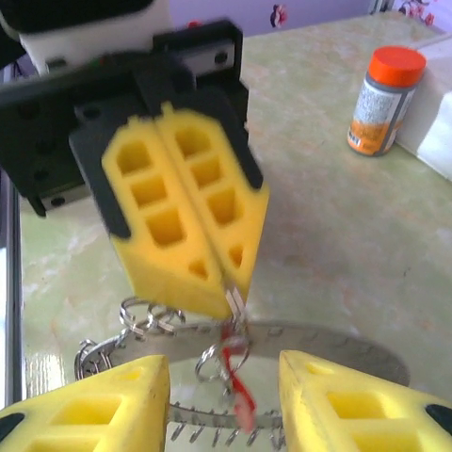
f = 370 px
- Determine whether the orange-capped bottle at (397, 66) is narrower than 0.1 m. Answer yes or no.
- yes
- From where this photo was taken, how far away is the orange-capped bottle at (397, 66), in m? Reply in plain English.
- Seen from the camera, the orange-capped bottle at (397, 66) lies at a depth of 0.352 m.
